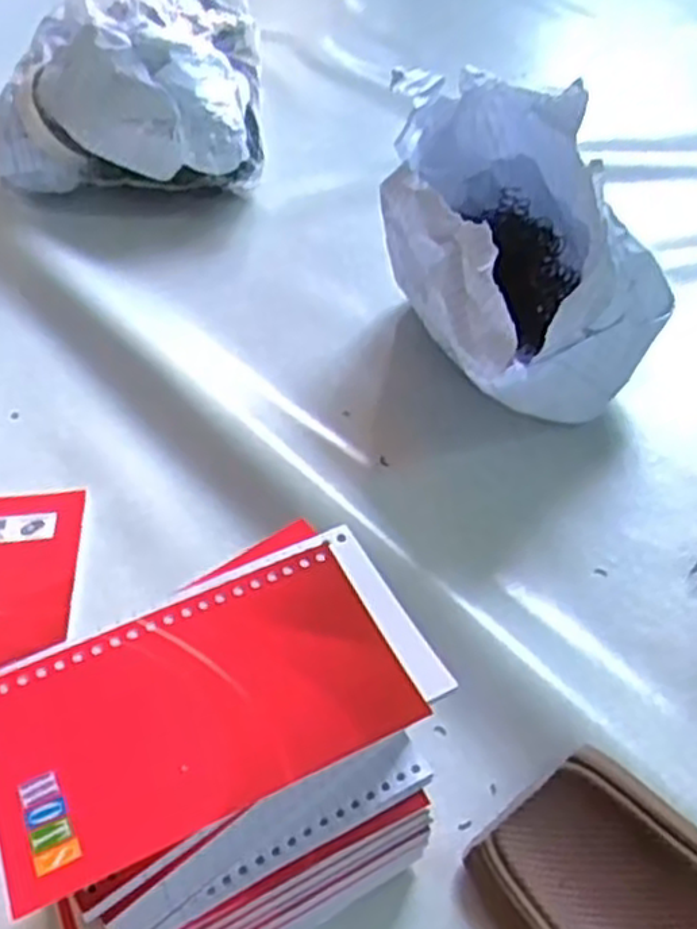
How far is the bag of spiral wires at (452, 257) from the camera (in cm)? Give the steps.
Edges: (422, 71), (572, 424)
True size ≈ 23.1 cm
Size in the image = √((572 - 422)² + (424 - 71)²) = 384 px
Focal length ≈ 910 px
Depth = focal length · true size / size in the image = 910 · 23.1 / 384 = 54.7 cm
